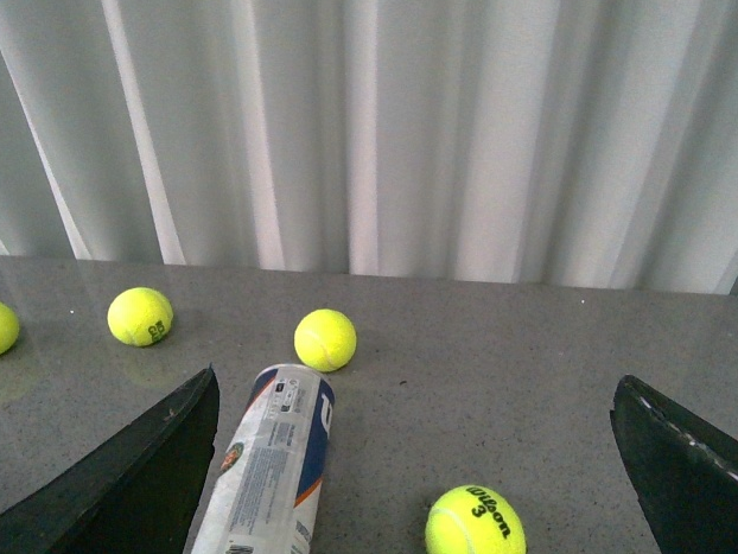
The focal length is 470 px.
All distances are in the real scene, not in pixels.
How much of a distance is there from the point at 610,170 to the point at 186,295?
0.60 metres

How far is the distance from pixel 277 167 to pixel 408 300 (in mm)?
254

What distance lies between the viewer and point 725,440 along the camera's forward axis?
77 mm

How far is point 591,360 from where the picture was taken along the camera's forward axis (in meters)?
0.55

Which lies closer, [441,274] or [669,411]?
[669,411]

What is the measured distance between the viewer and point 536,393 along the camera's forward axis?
49.9 centimetres

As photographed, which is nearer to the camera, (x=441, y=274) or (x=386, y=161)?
(x=386, y=161)

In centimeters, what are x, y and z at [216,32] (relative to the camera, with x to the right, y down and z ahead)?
(-18.7, -30.0, 57.8)

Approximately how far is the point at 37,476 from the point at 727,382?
700mm

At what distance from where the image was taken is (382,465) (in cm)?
41.7

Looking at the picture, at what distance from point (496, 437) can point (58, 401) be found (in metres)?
0.44

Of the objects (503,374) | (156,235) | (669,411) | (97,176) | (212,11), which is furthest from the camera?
(156,235)

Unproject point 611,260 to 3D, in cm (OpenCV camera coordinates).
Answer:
(35.2, -2.4, 68.2)

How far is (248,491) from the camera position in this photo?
0.31 m

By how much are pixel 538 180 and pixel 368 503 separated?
18.54 inches

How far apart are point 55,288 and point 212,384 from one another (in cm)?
70.9

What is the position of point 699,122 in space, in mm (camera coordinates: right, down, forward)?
(423, -197, 600)

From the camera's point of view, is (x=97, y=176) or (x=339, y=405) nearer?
(x=339, y=405)

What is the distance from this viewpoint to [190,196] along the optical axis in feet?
2.23

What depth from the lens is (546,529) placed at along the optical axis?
1.197 ft

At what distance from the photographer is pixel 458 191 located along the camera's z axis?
67.2 cm

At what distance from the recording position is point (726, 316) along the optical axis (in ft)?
2.09

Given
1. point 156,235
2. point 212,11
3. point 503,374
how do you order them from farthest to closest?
point 156,235, point 212,11, point 503,374
